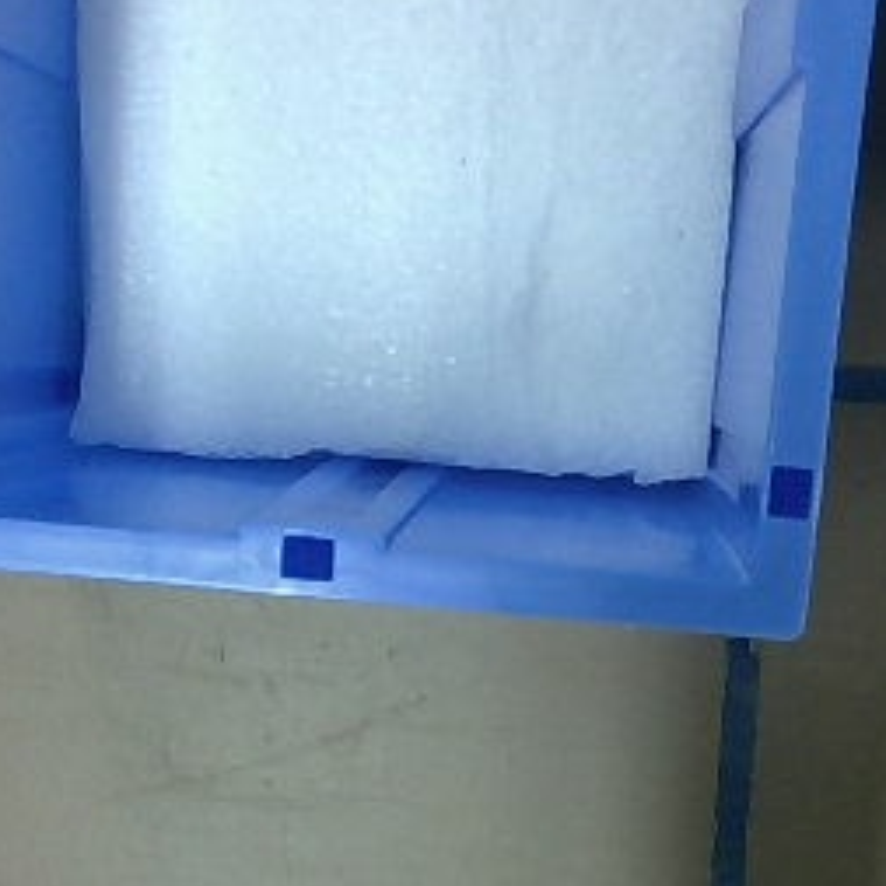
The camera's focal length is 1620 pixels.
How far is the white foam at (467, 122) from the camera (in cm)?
40.5
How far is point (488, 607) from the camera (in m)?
0.322
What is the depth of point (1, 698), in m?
0.471
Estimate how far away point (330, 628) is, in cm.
46.6
